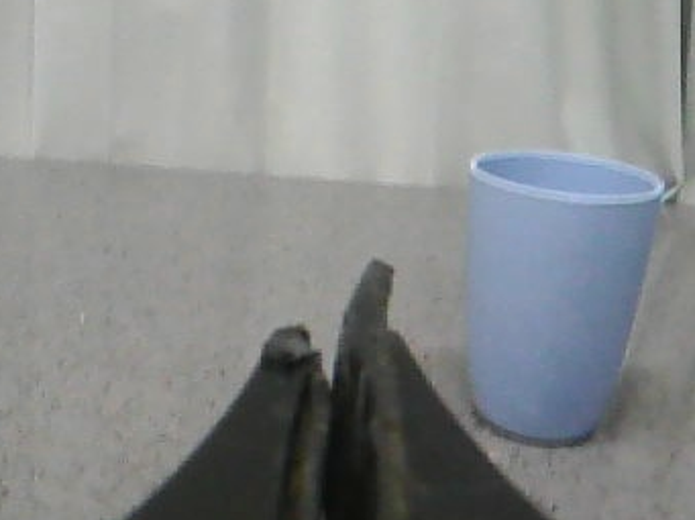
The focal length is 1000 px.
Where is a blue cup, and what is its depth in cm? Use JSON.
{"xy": [563, 223], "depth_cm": 37.8}
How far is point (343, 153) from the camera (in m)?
0.811
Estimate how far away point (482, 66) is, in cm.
79.3
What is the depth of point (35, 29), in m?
0.774
